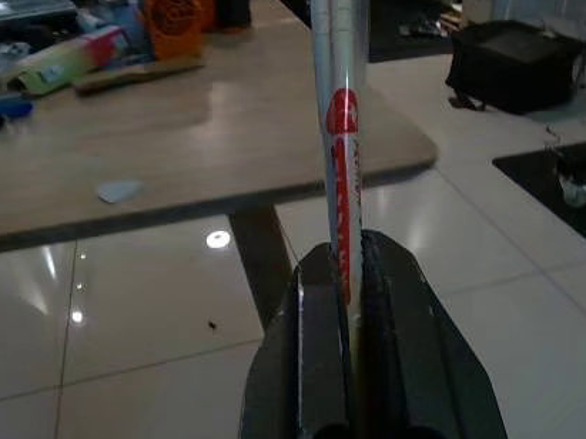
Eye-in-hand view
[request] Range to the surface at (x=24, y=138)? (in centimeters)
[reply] 47.1 cm.
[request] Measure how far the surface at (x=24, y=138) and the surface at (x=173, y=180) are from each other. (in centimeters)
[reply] 15.8 cm.
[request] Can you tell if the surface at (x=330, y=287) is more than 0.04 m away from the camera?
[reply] Yes.
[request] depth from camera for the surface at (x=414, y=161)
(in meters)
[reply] 0.400 m.
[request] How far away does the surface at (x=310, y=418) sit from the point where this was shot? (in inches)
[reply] 2.7 in.
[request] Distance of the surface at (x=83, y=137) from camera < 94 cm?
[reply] Yes.
